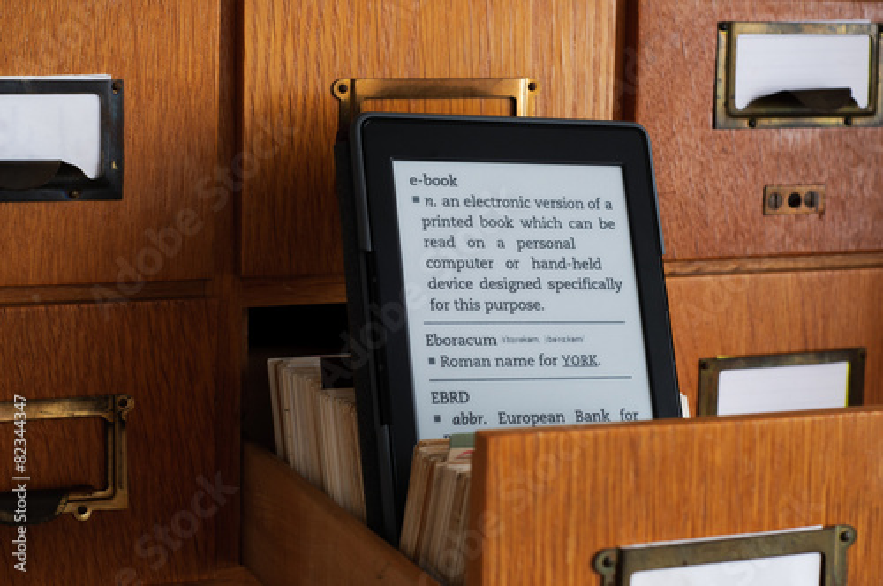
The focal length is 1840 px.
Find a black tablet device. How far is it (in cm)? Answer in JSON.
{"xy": [498, 281], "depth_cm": 69.8}
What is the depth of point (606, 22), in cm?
78.5
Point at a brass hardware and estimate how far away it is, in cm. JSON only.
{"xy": [430, 90], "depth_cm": 75.2}
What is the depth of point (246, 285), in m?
0.741
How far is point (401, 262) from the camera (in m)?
0.683
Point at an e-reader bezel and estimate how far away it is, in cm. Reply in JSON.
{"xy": [486, 149], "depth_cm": 71.2}
